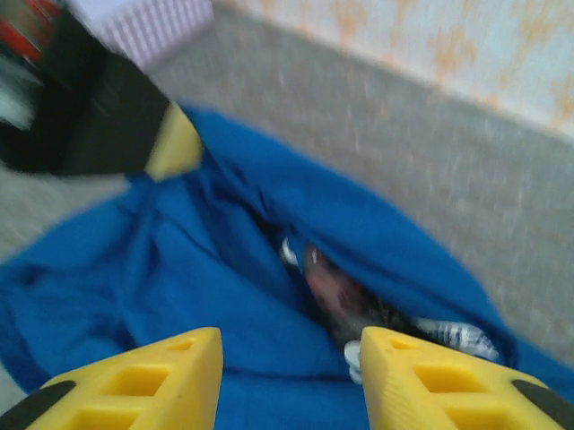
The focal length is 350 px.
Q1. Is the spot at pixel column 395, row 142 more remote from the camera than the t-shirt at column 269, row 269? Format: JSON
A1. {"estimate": true}

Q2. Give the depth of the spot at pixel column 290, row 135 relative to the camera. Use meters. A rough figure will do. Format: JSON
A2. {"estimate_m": 0.39}

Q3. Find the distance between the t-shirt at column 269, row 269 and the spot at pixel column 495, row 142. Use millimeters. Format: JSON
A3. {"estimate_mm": 311}

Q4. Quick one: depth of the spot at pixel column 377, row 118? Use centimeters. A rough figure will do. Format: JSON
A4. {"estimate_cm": 41}

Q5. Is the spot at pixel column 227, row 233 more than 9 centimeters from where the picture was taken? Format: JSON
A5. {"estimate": true}

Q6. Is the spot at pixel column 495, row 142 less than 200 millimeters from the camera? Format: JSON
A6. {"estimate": false}

